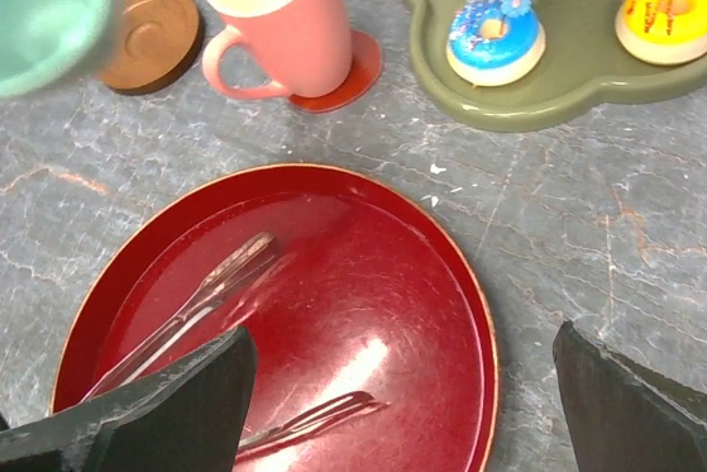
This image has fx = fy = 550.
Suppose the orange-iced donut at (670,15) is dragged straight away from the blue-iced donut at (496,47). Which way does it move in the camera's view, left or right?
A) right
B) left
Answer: A) right
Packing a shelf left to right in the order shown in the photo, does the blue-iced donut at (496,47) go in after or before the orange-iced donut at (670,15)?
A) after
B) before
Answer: B) before
